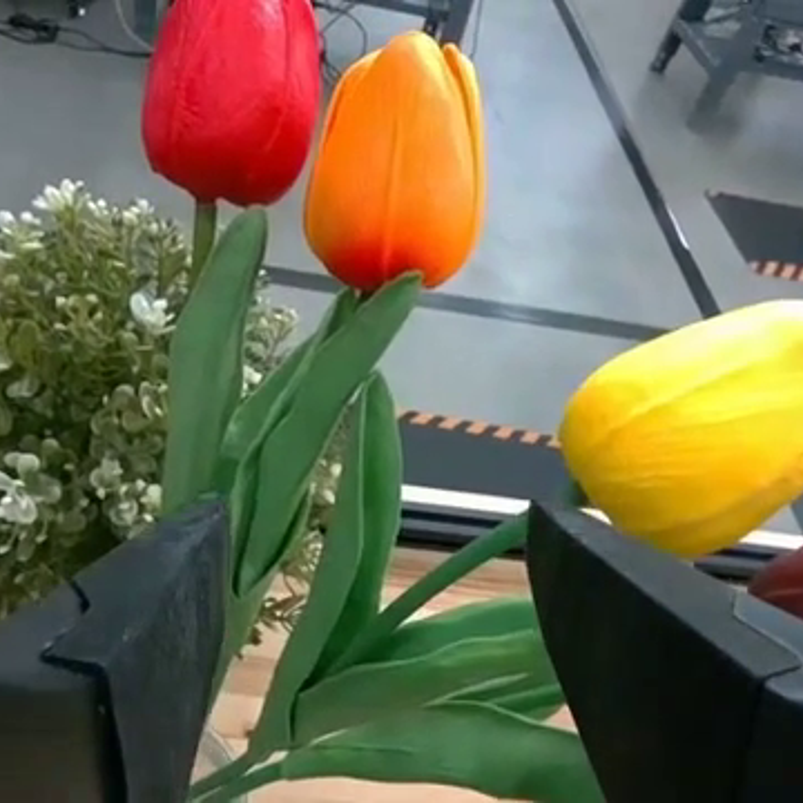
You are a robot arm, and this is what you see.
the green stem near [208, 213] distance (gripper tips) ... 3.0 inches
the yellow tulip near [728, 411] distance (gripper tips) ... 2.0 inches
